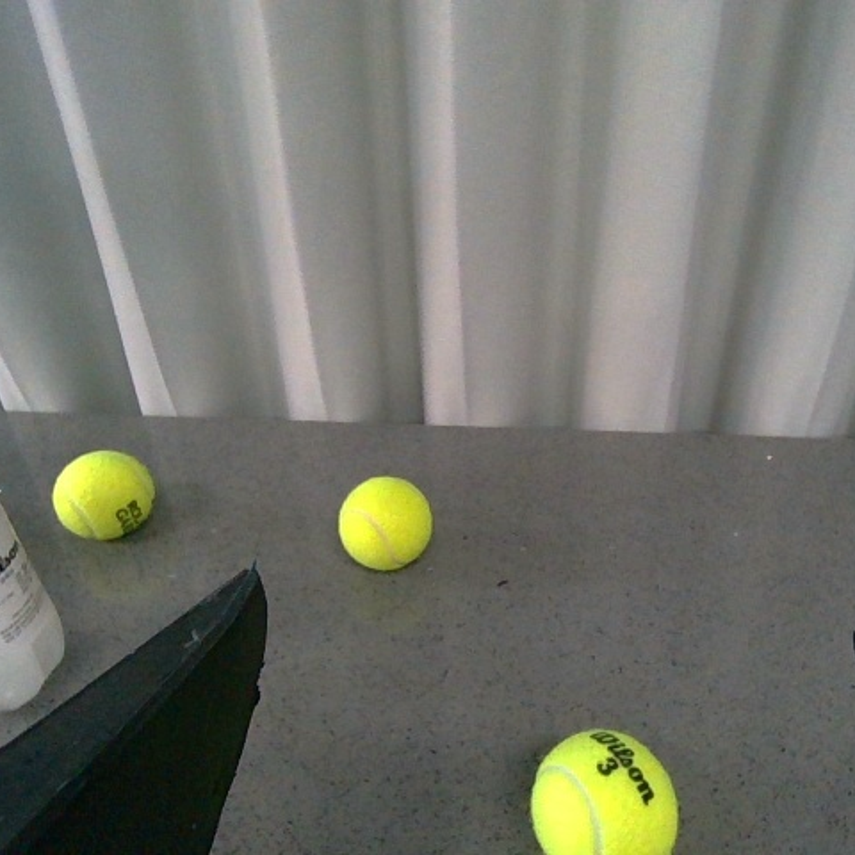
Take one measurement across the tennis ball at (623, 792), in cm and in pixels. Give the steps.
Actual size ~ 6.5 cm
Endpoints: (533, 792), (674, 792)
Apparent size = 674 - 533 = 141 px
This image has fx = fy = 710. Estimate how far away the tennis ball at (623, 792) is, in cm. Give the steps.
Distance = focal length * actual size / apparent size = 710 * 6.5 / 141 = 32.7 cm
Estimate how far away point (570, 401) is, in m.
0.751
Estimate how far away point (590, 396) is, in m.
0.728
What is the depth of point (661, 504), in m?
0.615
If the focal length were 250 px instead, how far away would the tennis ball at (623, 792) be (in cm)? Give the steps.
Distance = focal length * actual size / apparent size = 250 * 6.5 / 141 = 11.5 cm
